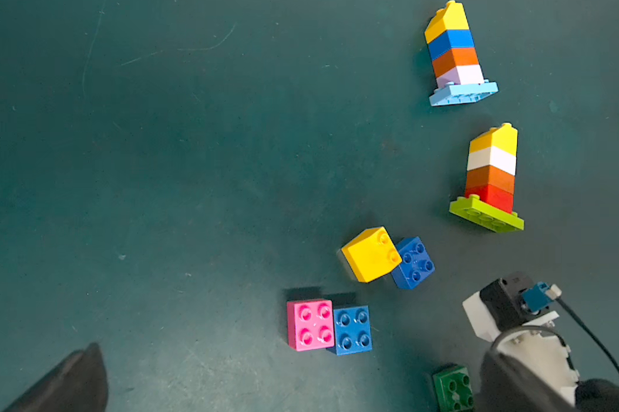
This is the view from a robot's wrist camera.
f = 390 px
Input: Euclidean distance, fingertips → the yellow brick at 371,254? Reply in plain English.
Output: Something like 23.6 centimetres.
Input: Tell me how much farther the gripper must advance to line up with the pink brick at 308,315. Reply in plain English.
Output: Looks like 15.5 centimetres.
Input: what's the side-to-side gap from the fingers to the pink brick at 308,315
Reply in plain English.
Output: 1.2 centimetres to the right, roughly.
